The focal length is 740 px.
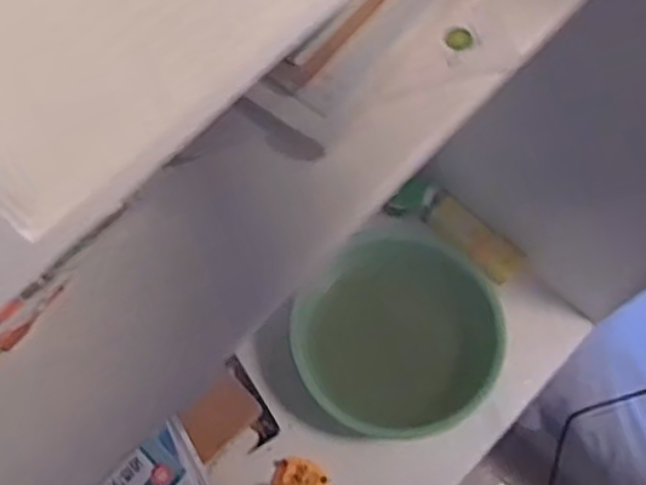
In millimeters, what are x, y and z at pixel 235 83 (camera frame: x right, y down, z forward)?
(-29, -53, 244)

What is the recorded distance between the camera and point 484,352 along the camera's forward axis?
1036mm

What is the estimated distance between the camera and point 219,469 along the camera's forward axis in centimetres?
96.6

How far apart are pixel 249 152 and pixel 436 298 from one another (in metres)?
0.608

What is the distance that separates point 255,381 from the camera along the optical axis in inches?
40.68

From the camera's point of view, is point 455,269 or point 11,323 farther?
point 455,269

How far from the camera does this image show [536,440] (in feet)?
4.561

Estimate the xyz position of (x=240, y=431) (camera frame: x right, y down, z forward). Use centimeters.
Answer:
(-11.1, 25.4, 98.7)

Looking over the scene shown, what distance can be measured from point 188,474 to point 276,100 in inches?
23.56

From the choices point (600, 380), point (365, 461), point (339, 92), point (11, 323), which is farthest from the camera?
point (600, 380)

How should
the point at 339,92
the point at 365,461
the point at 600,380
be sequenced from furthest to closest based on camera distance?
the point at 600,380 > the point at 365,461 > the point at 339,92

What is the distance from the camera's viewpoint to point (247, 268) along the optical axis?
49.4 centimetres

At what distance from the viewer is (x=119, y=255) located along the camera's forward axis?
0.470 m

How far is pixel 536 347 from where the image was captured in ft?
3.536

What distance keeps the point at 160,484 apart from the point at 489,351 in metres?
0.476

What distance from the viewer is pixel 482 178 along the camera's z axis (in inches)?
40.53

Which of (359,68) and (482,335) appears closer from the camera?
(359,68)

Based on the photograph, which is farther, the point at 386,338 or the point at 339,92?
the point at 386,338

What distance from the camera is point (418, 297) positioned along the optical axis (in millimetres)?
1050

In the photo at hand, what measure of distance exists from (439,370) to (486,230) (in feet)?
0.705

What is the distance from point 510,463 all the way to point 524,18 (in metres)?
1.039

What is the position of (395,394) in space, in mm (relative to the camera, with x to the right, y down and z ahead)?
(103, 216, 1049)

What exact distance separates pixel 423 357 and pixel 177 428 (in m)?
0.357
